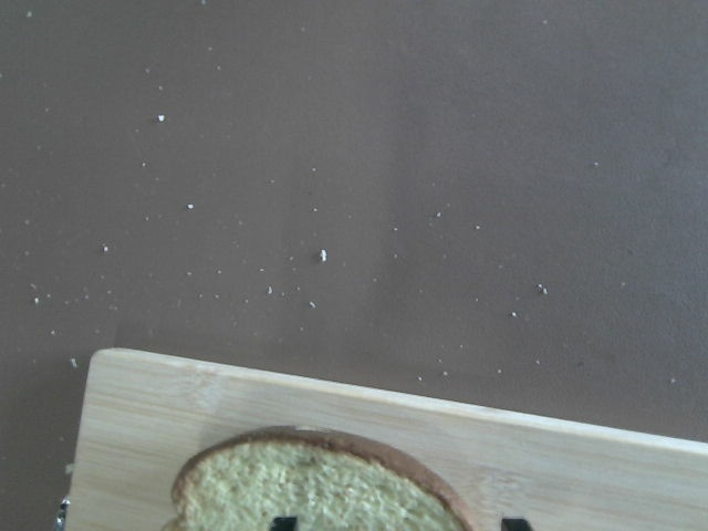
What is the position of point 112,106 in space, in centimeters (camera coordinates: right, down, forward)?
(-11.1, -7.2, 23.4)

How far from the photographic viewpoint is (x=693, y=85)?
18.6 cm

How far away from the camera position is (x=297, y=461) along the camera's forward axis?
167 millimetres

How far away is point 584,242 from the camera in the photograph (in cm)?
18.9

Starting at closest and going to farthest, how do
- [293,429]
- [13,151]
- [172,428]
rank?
[293,429] → [172,428] → [13,151]

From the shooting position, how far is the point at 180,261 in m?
0.221

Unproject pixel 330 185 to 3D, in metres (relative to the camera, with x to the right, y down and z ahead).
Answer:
(-0.010, -0.032, 0.210)

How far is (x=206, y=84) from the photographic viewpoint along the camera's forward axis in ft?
0.739

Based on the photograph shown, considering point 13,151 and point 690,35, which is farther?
point 13,151

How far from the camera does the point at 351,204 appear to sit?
208mm

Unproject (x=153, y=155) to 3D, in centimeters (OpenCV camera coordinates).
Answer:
(-9.0, -4.8, 22.8)

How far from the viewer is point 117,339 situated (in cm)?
22.3

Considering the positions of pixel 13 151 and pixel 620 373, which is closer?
pixel 620 373

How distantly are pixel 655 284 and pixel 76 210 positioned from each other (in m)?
0.242

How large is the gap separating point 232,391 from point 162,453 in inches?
1.47

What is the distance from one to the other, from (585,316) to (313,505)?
4.56 inches

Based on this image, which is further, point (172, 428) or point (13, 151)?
point (13, 151)

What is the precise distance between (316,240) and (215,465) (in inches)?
3.60

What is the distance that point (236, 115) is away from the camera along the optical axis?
22.1cm

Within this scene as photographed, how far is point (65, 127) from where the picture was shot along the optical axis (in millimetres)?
238

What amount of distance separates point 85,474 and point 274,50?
7.50 inches

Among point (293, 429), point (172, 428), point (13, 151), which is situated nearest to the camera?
point (293, 429)

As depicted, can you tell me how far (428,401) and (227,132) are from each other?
13.9cm
